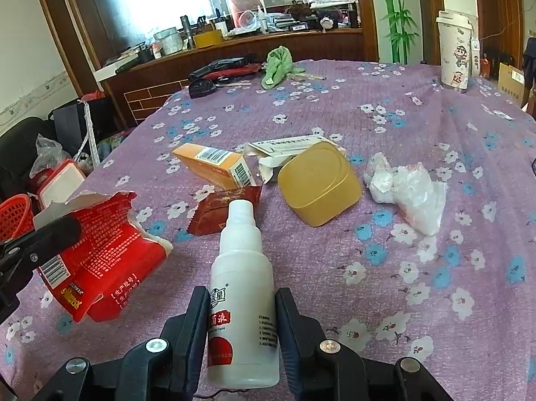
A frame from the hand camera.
the white spray bottle at (242, 290) how wide
Answer:
I'd say 2.7cm.
Which is at less depth: the yellow lid at (319, 183) or the orange carton at (214, 163)?
Answer:
It looks like the yellow lid is nearer.
Not the pixel distance, the real one: how far is the white spray bottle at (242, 290) from the green cloth at (278, 64)?
Answer:
Just about 59.5cm.
Farther one, the desk at (443, 295) or the dark red sachet at (220, 209)?
Answer:
the dark red sachet
